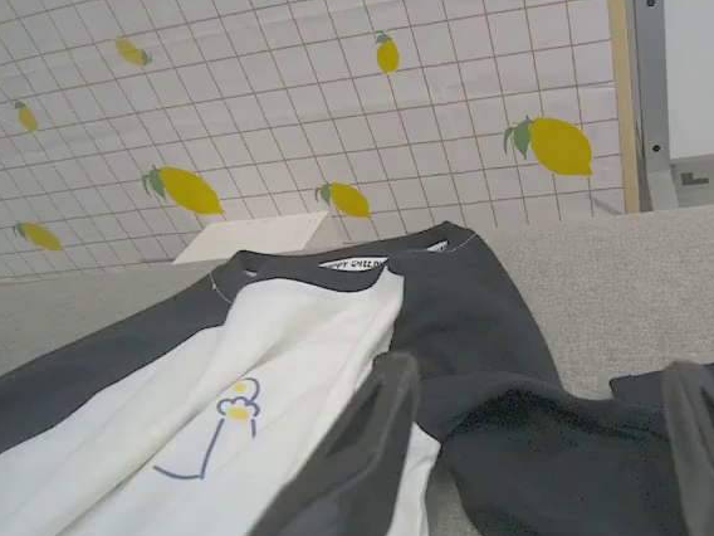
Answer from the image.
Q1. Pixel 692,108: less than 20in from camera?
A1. Nope.

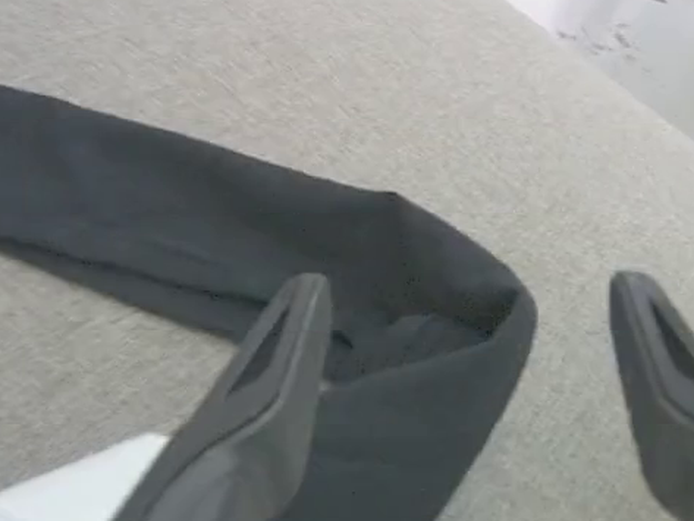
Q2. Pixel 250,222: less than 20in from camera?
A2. Yep.

